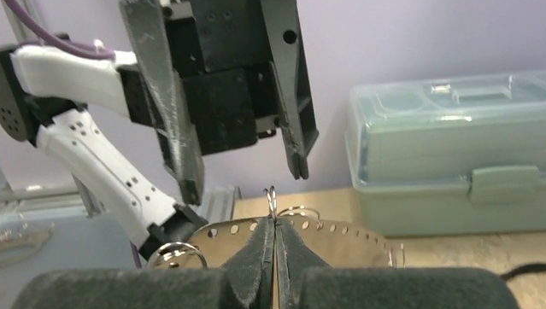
Does the spot at (212, 164) appear closer to the camera than the spot at (373, 66) in this picture? Answer yes or no.
no
For the log: distance between the spot at (260, 248) and the spot at (87, 218)? (Unit: centimetres) A rough figure will do.
~80 cm
Given the spot at (260, 248) and the spot at (155, 25), return the one closer to the camera.
the spot at (260, 248)
Depth check: which is nearer the camera, the spot at (522, 247) or the spot at (87, 218)?
the spot at (522, 247)
Depth of the spot at (149, 8) from the viewer? (Unit: centimetres) A rough figure will do.
~20 cm
